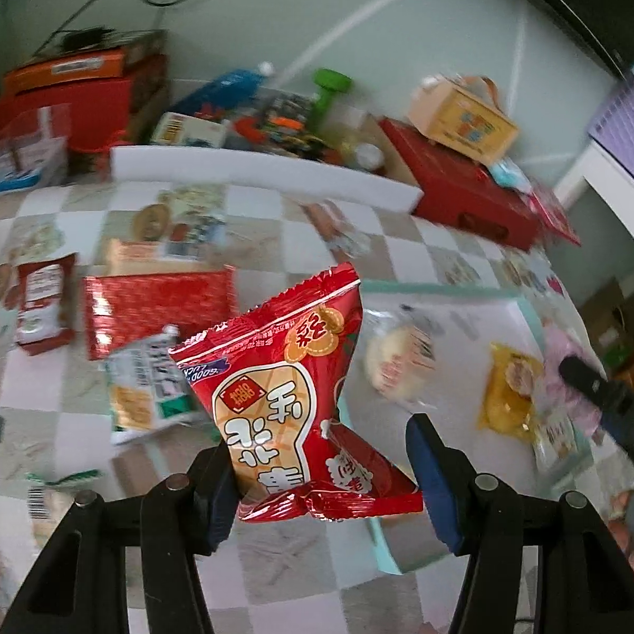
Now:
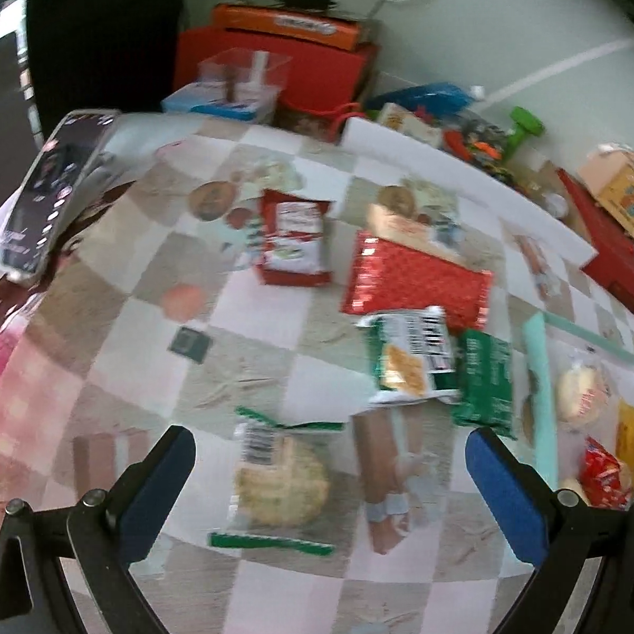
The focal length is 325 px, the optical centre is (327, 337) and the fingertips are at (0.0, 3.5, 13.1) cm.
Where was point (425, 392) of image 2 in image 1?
[154, 424]
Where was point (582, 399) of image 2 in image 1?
[385, 368]
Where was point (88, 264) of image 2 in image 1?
out of view
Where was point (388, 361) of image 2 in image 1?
[116, 402]
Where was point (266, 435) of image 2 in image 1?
[39, 494]
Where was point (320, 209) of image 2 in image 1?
[63, 266]
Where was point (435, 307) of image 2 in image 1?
[172, 326]
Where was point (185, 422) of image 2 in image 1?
[1, 494]
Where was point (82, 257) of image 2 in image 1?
out of view
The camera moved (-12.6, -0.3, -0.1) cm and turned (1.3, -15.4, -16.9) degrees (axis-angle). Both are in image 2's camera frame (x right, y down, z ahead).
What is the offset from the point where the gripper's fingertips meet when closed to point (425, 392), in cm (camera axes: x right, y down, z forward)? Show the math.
Same point in image 1: (154, 424)
Lens distortion: too large to triangulate
Depth by eye ≈ 19.1 cm
Right of the camera ≈ 6.0 cm
Down from the camera ≈ 3.4 cm
Offset = (right, down, depth) − fingertips = (6.0, 3.4, 19.1) − (0.0, 3.5, 13.1) = (6.0, -0.1, 6.0) cm
Between the fingers? no
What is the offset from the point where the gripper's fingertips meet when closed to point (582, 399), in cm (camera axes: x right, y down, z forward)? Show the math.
Same point in image 1: (385, 368)
Lens distortion: too large to triangulate
Depth by eye ≈ 20.7 cm
Right of the camera ≈ 21.3 cm
Down from the camera ≈ 5.2 cm
Offset = (right, down, depth) − fingertips = (21.3, 5.2, 20.7) − (0.0, 3.5, 13.1) = (21.3, 1.7, 7.6) cm
Between the fingers? no
